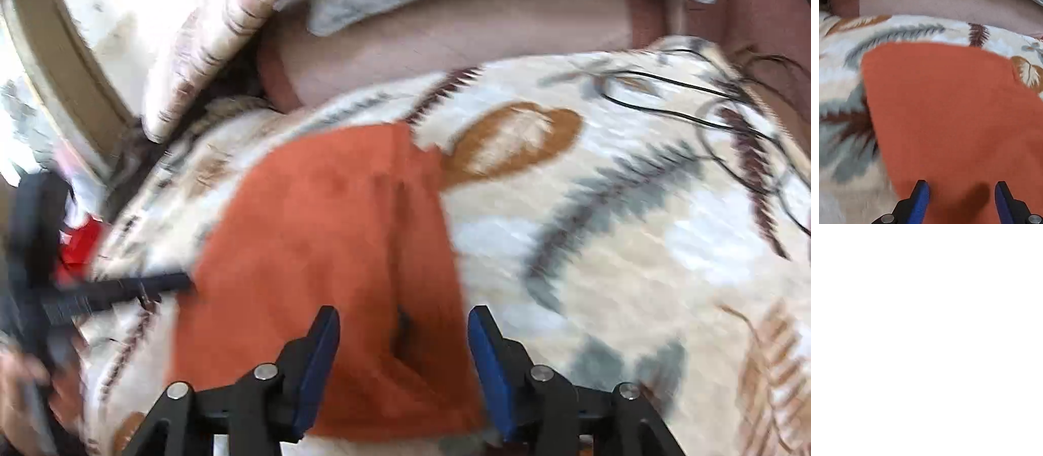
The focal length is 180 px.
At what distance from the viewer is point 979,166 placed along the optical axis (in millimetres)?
154

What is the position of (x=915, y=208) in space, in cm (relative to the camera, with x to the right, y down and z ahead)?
(-1.0, 5.0, 8.4)

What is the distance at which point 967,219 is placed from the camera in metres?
0.129

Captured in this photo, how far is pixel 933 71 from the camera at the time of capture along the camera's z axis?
0.216 meters

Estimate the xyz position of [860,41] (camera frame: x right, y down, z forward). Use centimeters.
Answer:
(-13.3, -13.3, 29.5)

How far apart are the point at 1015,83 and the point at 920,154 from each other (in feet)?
0.551

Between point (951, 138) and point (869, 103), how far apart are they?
9.6 cm

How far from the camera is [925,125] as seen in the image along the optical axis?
0.570 ft

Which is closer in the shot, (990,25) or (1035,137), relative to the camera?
(1035,137)

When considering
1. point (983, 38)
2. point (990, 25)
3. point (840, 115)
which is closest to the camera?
point (840, 115)

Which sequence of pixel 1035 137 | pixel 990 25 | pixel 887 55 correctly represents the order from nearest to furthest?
pixel 1035 137, pixel 887 55, pixel 990 25

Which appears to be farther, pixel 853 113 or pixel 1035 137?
pixel 853 113

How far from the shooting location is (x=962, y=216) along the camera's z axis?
0.427 feet

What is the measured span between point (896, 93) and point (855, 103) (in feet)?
0.207

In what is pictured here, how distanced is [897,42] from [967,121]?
159mm

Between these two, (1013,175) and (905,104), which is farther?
(905,104)

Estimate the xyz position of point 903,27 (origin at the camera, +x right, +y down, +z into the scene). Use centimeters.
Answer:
(-6.5, -18.2, 34.9)

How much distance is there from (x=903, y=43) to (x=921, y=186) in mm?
206

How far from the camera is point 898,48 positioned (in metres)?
0.238

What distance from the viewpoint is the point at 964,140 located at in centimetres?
16.7

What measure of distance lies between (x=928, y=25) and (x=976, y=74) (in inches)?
8.48

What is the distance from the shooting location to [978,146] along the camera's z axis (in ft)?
0.539

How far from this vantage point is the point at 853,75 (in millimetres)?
241
